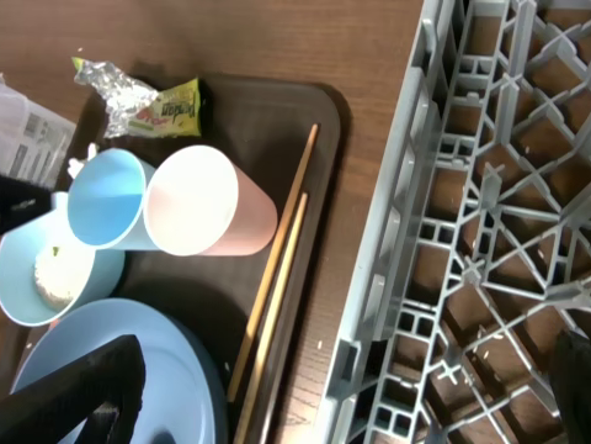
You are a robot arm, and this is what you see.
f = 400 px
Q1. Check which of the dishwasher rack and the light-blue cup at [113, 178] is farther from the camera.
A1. the light-blue cup

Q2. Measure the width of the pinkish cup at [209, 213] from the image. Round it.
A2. 9 centimetres

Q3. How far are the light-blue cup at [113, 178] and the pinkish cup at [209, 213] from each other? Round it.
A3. 10 centimetres

